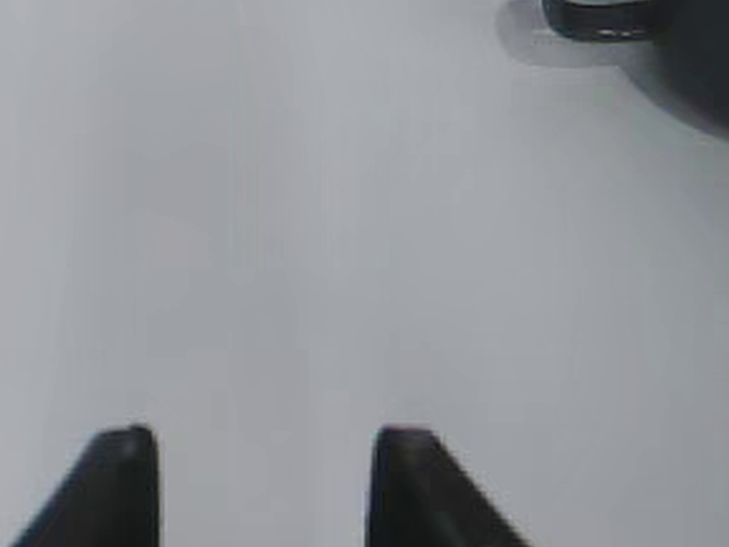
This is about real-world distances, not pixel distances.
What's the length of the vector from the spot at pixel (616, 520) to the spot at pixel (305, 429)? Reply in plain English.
A string stretched from the spot at pixel (616, 520) to the spot at pixel (305, 429) would measure 7.7 centimetres.
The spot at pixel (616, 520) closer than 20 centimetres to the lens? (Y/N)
N
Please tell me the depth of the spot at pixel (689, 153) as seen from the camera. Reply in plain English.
The distance from the camera to the spot at pixel (689, 153) is 37.9 centimetres.
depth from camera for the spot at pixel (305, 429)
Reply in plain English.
Along the camera's viewing axis, the spot at pixel (305, 429) is 32.1 centimetres out.
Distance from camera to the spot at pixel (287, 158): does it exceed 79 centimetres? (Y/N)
N
